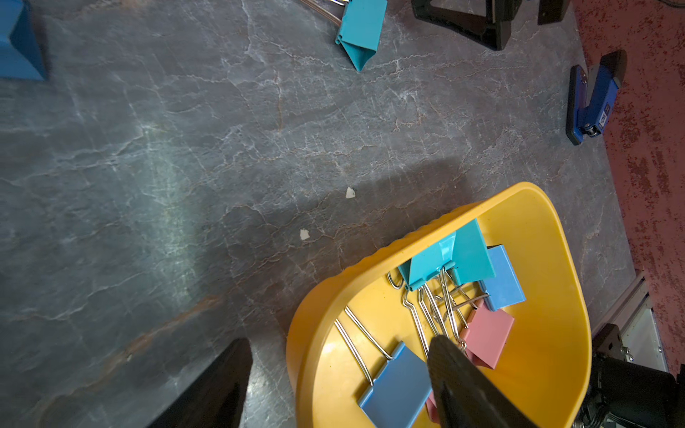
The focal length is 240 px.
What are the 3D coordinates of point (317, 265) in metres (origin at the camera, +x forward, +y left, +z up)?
(0.167, 0.016, -0.035)

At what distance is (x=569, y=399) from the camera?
0.608ft

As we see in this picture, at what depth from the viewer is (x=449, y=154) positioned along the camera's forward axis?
0.247 m

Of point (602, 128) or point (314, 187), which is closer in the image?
point (314, 187)

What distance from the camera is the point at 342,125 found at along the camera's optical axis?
19.0 cm

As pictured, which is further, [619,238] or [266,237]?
[619,238]

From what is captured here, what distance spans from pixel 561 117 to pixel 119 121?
21.69 inches

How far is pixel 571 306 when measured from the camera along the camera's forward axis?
0.675ft

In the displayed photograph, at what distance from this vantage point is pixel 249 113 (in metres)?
0.158

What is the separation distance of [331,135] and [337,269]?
0.311 ft

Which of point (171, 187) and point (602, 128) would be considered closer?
point (171, 187)

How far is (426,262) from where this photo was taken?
0.623ft

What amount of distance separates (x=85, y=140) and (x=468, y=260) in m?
0.265

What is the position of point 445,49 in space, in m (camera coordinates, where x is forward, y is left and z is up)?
(0.262, -0.115, 0.166)

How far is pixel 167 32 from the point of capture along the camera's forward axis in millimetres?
141

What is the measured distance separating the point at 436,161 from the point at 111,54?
0.803ft

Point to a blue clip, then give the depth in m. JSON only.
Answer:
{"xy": [398, 385], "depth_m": 0.167}

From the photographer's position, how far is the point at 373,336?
177 mm
